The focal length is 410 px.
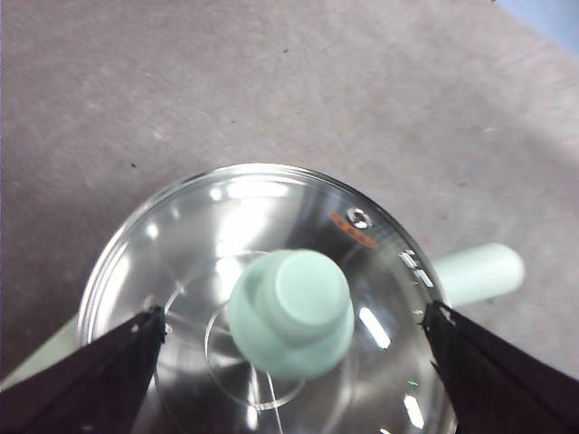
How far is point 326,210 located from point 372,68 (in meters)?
0.344

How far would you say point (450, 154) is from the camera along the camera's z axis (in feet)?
1.501

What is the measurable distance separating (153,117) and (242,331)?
29.1cm

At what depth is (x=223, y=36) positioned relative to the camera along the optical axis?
45.5 cm

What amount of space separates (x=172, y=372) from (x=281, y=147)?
259 millimetres

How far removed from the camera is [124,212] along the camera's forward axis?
33.2 cm

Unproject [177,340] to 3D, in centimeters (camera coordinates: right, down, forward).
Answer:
(-5.8, 6.0, 20.0)

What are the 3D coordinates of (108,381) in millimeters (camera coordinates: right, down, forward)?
(-42, 37, 93)

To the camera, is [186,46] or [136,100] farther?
[186,46]

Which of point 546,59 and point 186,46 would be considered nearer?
point 186,46

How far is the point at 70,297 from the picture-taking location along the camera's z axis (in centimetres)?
29.2

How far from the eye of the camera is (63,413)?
0.078m

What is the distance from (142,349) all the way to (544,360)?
0.375m

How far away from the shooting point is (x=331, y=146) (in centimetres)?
42.0

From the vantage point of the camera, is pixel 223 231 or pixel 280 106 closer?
pixel 223 231

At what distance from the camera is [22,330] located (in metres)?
0.276

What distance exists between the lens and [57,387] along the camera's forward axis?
8.0cm

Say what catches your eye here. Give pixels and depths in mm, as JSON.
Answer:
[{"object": "green lid knob", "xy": [291, 312], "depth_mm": 135}]
